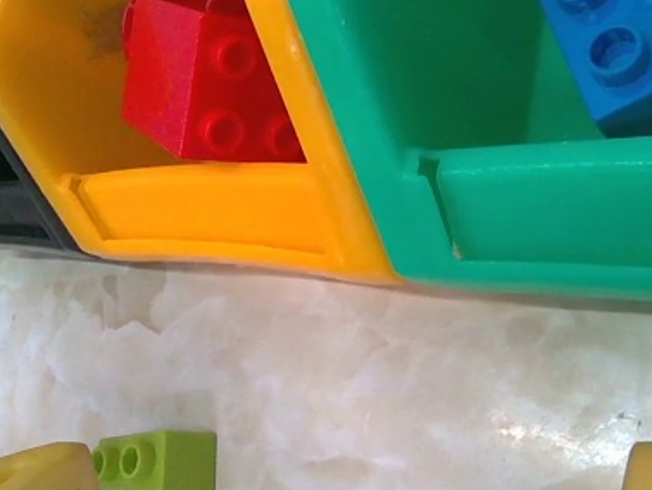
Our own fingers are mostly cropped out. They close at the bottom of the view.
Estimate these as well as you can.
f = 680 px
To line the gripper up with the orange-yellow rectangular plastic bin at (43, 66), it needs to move 90 mm left.
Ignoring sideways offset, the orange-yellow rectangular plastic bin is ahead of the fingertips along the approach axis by 125 mm.
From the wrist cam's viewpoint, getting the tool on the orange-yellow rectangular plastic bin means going up.
